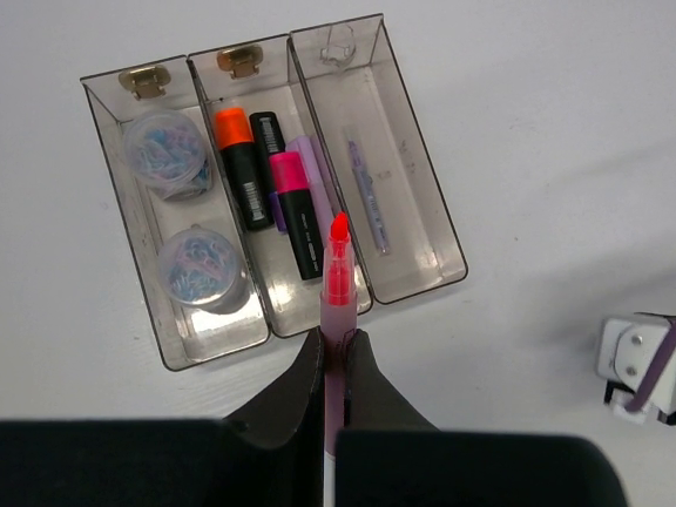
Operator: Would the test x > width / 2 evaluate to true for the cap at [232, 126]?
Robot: no
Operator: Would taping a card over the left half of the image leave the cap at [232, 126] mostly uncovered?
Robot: no
